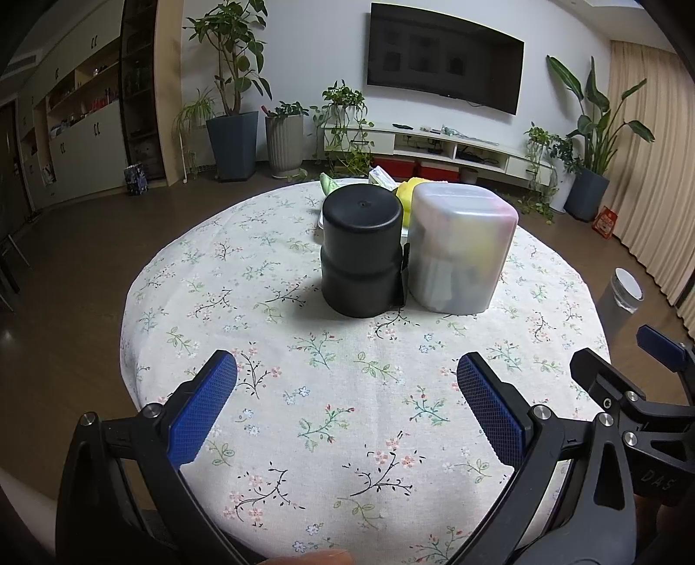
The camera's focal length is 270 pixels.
distance camera to the frosted translucent container seen at (461, 248) (inches)	9
point (153, 271) distance to camera (inches)	13
the black cylindrical container seen at (361, 250) distance from viewpoint (inches)	9
the floral cloth seen at (348, 391) to point (436, 285) straight line (inches)	6
lens-to-point (524, 176) distance (inches)	71
point (387, 127) depth (inches)	69
distance between the black cylindrical container seen at (361, 250) and the frosted translucent container seen at (461, 248) (inches)	4
lens-to-floral cloth seen at (348, 391) distance (inches)	8
